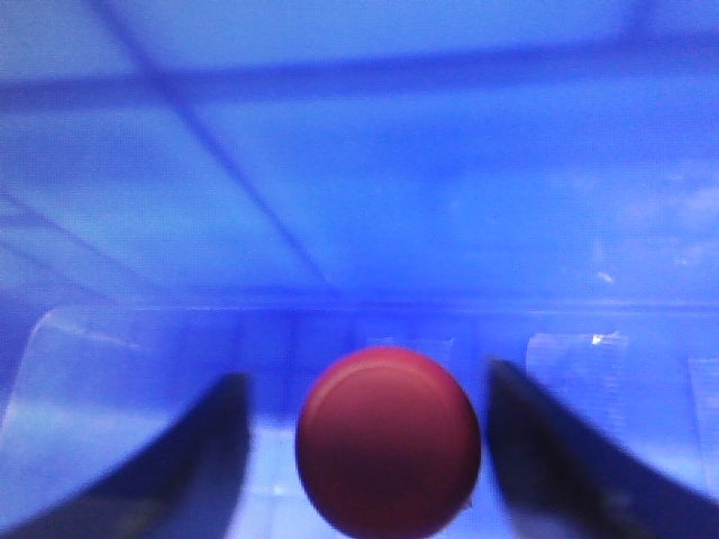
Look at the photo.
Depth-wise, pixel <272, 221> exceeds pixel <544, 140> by 1.5 in.
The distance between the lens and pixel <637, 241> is 5.1 in.
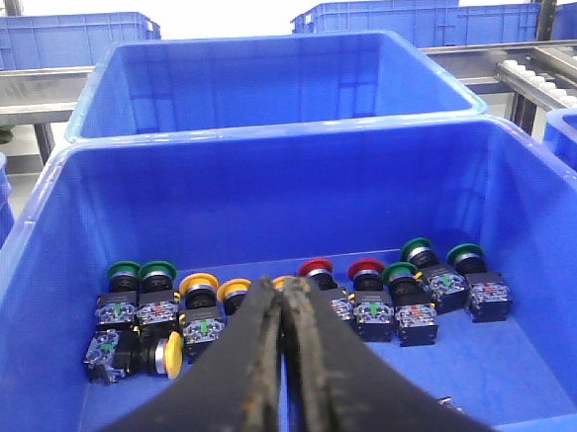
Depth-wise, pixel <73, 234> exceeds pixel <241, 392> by 13.7 in.
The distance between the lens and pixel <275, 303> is 4.0 in.
